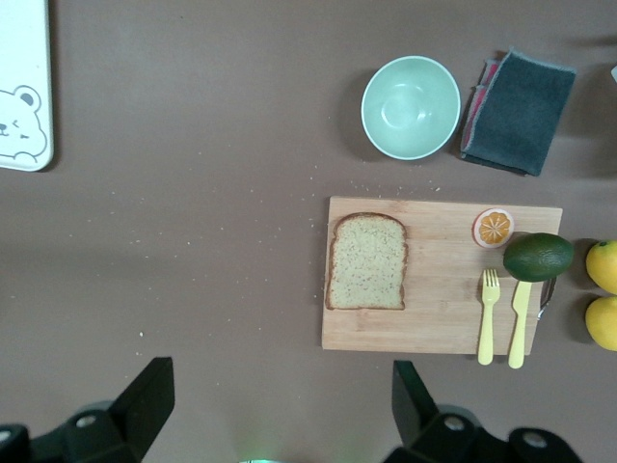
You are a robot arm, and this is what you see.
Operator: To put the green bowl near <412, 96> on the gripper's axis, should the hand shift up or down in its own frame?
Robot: up
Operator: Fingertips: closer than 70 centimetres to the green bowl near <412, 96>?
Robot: yes
